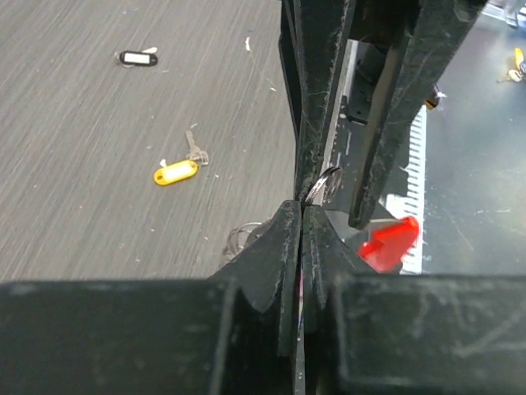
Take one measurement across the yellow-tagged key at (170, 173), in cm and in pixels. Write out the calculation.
Actual size ~ 4.9 cm
Edge pixels: (155, 179), (197, 165)
Size in the image = sqrt((197 - 155)**2 + (179 - 165)**2) = 44 px
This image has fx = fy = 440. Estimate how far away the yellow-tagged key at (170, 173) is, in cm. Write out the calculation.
Depth = focal length * actual size / size in the image = 440 * 4.9 / 44 = 49.0 cm
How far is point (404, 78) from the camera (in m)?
0.130
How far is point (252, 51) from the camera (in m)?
0.635
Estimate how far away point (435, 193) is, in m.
0.568
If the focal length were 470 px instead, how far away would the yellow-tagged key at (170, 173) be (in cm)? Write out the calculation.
Depth = focal length * actual size / size in the image = 470 * 4.9 / 44 = 52.3 cm
